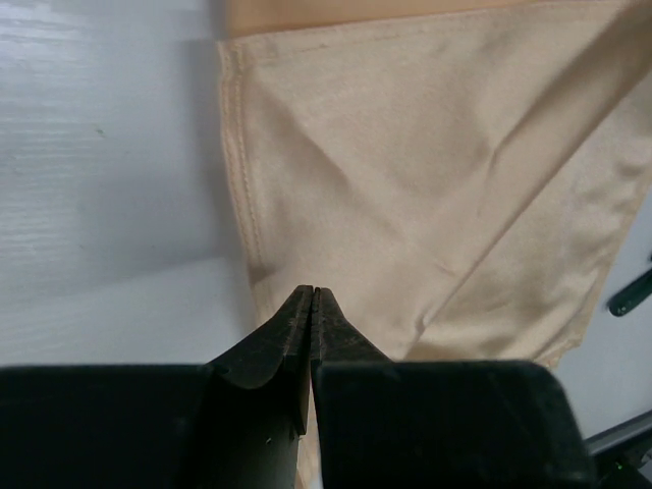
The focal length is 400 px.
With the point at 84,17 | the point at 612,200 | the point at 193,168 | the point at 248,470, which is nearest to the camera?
the point at 248,470

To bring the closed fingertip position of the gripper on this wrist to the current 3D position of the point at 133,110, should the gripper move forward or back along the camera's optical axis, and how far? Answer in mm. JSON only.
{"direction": "back", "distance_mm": 23}

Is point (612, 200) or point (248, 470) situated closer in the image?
point (248, 470)

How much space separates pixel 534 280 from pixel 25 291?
261mm

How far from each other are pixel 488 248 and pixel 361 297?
78 millimetres

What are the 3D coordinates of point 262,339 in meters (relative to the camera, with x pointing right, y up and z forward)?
(-0.015, -0.021, 0.093)

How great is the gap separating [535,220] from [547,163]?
0.113 ft

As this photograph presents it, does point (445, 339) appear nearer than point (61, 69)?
No

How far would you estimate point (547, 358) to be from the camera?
0.988 feet

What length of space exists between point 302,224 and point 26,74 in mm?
100

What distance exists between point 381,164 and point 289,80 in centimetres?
5.2

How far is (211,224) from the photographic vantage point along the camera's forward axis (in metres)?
0.154

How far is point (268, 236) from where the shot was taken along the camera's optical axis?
162 millimetres

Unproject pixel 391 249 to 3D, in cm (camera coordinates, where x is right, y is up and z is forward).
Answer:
(3.0, 0.1, 18.8)

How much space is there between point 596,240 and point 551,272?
0.039 metres

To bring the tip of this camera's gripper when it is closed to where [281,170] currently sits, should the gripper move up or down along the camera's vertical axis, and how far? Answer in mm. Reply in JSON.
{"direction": "up", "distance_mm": 46}

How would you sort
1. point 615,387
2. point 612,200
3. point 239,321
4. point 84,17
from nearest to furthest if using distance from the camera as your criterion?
point 84,17 < point 239,321 < point 612,200 < point 615,387

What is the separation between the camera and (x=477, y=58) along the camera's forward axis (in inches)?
6.27

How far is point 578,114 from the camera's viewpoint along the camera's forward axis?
196 millimetres

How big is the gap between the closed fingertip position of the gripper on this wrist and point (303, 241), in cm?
2.8

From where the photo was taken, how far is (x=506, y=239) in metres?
0.220

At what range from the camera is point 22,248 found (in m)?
0.132

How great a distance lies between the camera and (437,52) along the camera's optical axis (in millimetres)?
152

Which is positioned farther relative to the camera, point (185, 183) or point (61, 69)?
point (185, 183)

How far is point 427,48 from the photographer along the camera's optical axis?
5.88 inches

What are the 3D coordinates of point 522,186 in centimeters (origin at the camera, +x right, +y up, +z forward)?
(9.9, 3.3, 20.4)

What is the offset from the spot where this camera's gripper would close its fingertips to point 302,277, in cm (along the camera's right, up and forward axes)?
(-0.6, 0.4, 2.7)
